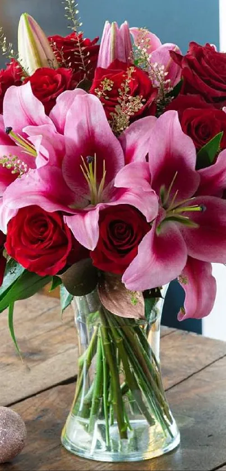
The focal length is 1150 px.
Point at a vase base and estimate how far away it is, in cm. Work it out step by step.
Position in the image: (118, 447)
Edges: (61, 439), (179, 443)
Apparent size = sqrt((179 - 61)^2 + (443 - 439)^2) = 118 px
True size: about 12.2 cm
Depth = focal length * true size / apparent size = 1150 * 12.2 / 118 = 118.9 cm
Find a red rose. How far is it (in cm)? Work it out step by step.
Position in the image: (41, 241)
Edges: (9, 221), (74, 261)
Apparent size = sqrt((74 - 9)^2 + (261 - 221)^2) = 76 px
True size: about 7.0 cm
Depth = focal length * true size / apparent size = 1150 * 7.0 / 76 = 105.9 cm
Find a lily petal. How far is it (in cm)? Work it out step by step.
Position in the image: (89, 143)
Edges: (87, 94), (87, 190)
Apparent size = 190 - 94 = 96 px
True size: about 9.0 cm
Depth = focal length * true size / apparent size = 1150 * 9.0 / 96 = 107.8 cm
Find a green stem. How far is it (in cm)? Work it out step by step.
Position in the image: (113, 379)
Edges: (101, 310), (124, 437)
Apparent size = sqrt((124 - 101)^2 + (437 - 310)^2) = 129 px
True size: about 13.3 cm
Depth = focal length * true size / apparent size = 1150 * 13.3 / 129 = 118.6 cm
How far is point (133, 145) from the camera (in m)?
1.074
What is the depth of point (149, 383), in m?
1.197
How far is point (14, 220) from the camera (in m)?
1.062
